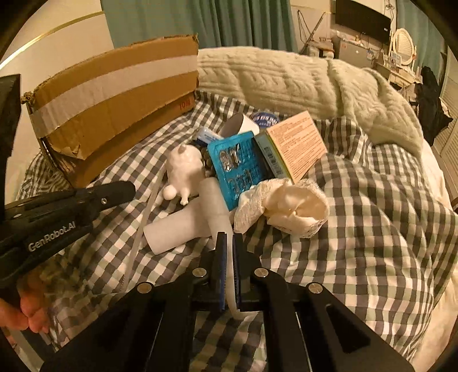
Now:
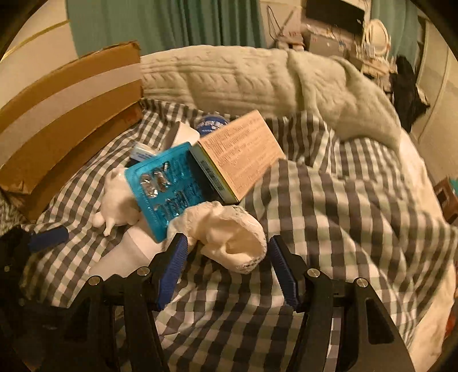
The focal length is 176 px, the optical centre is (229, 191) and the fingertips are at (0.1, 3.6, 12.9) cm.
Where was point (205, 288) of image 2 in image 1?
[269, 257]
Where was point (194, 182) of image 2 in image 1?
[256, 165]
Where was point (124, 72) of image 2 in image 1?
[184, 61]
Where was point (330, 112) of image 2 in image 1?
[364, 118]
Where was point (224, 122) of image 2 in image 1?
[276, 119]
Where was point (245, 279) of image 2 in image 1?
[304, 248]
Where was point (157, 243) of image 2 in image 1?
[229, 211]
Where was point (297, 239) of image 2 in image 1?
[347, 212]
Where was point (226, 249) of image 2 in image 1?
[296, 214]
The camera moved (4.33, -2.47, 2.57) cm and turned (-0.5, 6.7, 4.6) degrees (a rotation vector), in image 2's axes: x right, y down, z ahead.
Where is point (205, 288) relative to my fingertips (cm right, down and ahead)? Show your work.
In image 1: (269, 257)
Lens distortion: too large to triangulate
Estimated depth: about 13.2 cm
Right of the camera: about -2.0 cm
Down from the camera: about 8.3 cm
From the fingertips = (right, down, depth) - fingertips = (-2.0, 8.3, 13.2) - (0.1, 3.6, 12.9) = (-2.1, 4.7, 0.3) cm
Between the fingers? no
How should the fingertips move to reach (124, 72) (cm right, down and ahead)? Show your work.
In image 1: (184, 61)
Lens distortion: too large to triangulate
Estimated depth: about 17.8 cm
Right of the camera: about -15.3 cm
Down from the camera: about -17.3 cm
From the fingertips = (right, down, depth) - fingertips = (-15.3, -17.3, 17.8) - (0.1, 3.6, 12.9) = (-15.4, -20.9, 4.9) cm
Between the fingers? no
